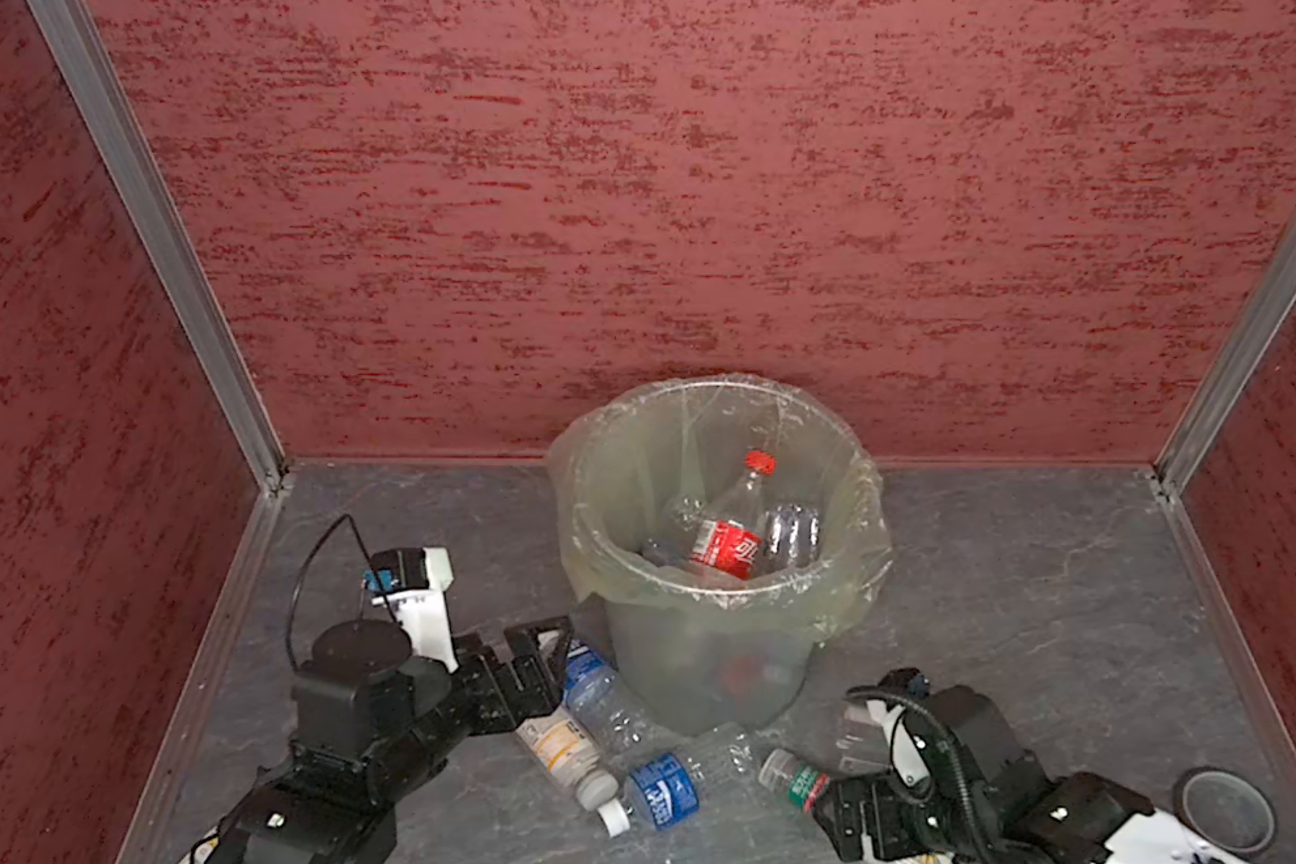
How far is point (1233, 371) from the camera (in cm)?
112.8
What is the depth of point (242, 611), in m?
1.13
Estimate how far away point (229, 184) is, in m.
0.98
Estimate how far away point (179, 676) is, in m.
1.08
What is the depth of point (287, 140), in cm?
93.3
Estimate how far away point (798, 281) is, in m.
1.05
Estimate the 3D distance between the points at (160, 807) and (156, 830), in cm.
4.0
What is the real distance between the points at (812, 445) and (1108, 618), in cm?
44.9
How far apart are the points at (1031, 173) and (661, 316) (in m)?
0.41
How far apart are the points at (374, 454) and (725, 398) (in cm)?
56.8
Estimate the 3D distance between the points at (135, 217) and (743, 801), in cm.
85.9
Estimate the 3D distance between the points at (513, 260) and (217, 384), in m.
0.41
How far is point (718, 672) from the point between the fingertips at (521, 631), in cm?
25.2
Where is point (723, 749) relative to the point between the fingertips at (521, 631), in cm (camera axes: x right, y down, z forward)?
17.1, 12.7, 15.6
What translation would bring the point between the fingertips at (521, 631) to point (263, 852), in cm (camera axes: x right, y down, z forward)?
-10.4, 10.4, -23.6
